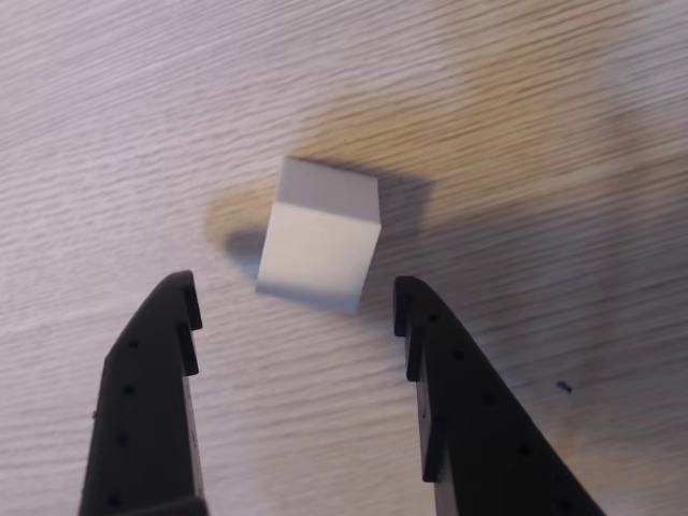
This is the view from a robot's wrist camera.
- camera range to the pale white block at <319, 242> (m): 0.112
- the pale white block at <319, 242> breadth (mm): 25
